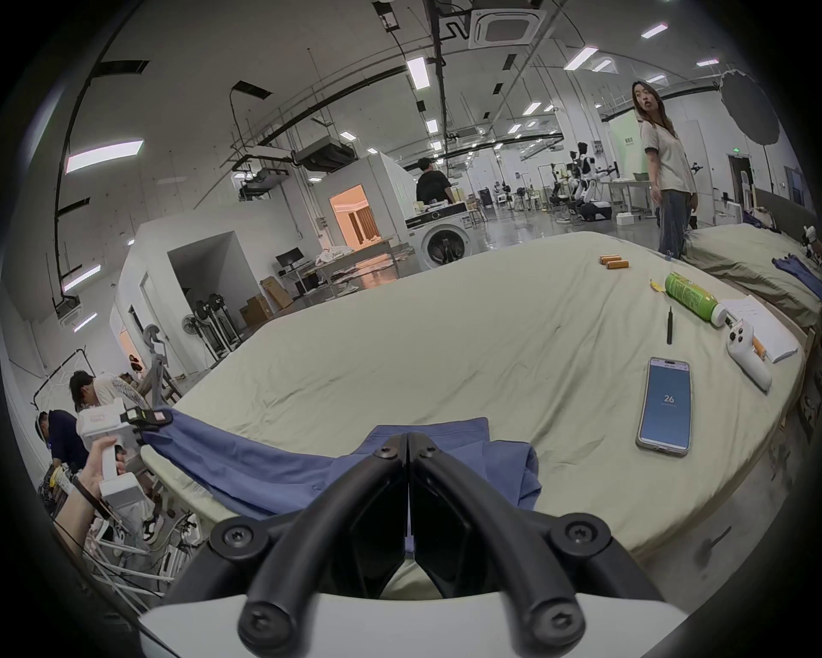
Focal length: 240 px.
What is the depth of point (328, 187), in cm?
638.9
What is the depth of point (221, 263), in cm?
491.1
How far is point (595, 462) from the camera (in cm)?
18.7
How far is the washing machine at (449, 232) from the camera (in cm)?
222.6
